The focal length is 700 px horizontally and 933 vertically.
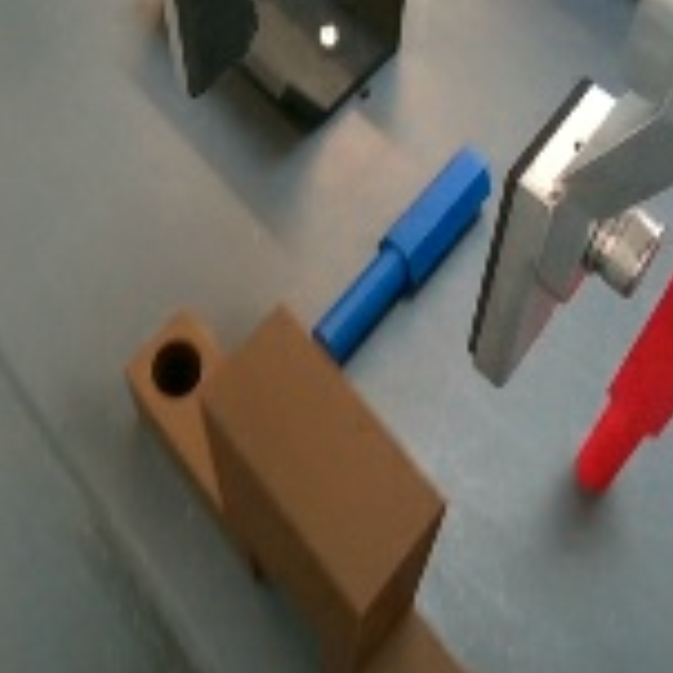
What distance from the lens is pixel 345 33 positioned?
36.7 centimetres

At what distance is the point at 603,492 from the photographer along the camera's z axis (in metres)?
0.279

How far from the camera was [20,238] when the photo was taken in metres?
0.318

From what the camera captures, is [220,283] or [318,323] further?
[220,283]

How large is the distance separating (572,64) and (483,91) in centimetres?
5.2

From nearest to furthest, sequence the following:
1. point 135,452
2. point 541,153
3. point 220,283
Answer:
point 541,153 → point 135,452 → point 220,283

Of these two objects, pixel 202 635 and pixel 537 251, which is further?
pixel 202 635

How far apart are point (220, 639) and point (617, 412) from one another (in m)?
0.153

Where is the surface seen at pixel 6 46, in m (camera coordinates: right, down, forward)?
(-0.178, -0.118, 0.366)

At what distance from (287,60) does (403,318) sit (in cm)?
12.6

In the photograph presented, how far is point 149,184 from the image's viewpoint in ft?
1.090

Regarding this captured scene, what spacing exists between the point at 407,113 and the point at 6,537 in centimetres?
23.7

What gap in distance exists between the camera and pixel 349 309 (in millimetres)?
288

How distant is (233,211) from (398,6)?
4.58 inches

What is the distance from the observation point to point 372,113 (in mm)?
354

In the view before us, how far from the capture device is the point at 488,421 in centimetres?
29.0

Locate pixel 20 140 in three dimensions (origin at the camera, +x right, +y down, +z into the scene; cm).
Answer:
(-15.9, -7.4, 34.0)

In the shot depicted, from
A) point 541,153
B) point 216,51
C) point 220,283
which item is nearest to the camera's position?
point 541,153

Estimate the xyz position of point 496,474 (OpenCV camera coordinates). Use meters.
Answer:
(0.064, 0.041, 0.281)

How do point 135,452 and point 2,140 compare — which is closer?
point 135,452

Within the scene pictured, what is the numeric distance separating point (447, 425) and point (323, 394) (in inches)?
4.74

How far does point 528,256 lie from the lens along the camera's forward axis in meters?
0.115

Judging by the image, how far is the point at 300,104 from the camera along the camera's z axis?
330 mm
